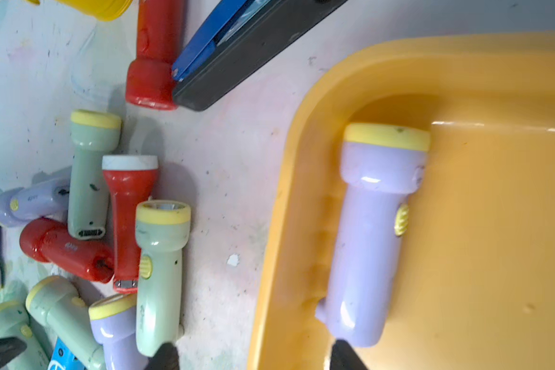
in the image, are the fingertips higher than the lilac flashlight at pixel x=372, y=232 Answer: No.
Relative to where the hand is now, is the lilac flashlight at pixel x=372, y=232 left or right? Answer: Right.
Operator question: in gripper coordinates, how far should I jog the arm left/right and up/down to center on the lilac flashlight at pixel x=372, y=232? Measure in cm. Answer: Right 7.0 cm and down 2.2 cm.
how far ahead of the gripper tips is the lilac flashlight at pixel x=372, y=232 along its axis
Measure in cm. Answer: ~8.5 cm.
